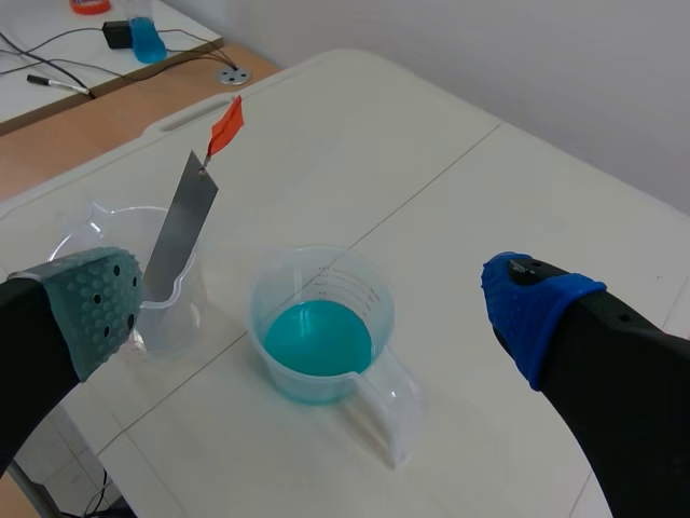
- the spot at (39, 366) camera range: 3.2 in
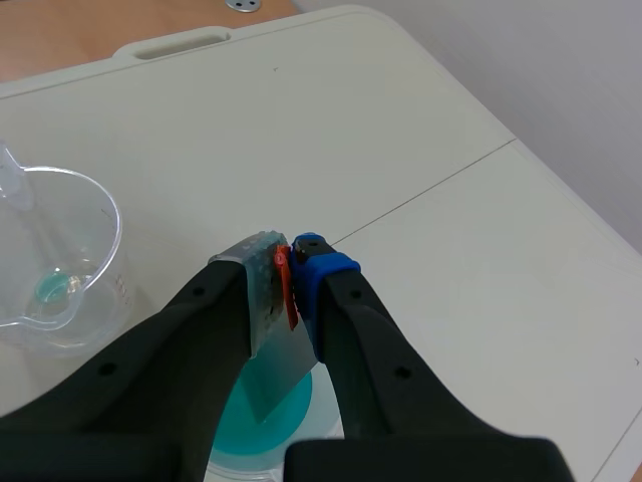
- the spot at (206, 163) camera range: 13.4 in
